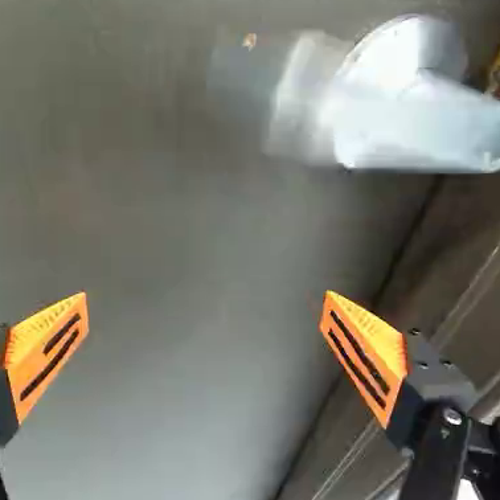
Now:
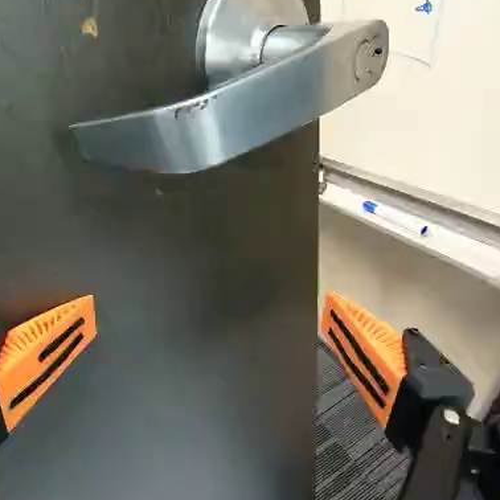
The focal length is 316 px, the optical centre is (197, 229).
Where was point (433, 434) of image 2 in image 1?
on the gripper
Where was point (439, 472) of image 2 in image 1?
on the gripper
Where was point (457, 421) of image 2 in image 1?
on the gripper
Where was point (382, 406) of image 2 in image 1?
on the gripper
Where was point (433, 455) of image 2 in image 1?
on the gripper
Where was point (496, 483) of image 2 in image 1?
on the gripper
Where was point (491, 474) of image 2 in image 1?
on the gripper
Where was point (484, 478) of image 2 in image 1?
on the gripper
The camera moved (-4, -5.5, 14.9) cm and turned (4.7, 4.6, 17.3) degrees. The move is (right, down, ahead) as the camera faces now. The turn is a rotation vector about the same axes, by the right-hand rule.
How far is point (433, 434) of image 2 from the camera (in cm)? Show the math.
Same point in image 1: it moves with the camera, so can't triangulate
Estimated depth: about 9.8 cm
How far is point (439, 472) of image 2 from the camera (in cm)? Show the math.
Same point in image 1: it moves with the camera, so can't triangulate
Estimated depth: about 8.7 cm
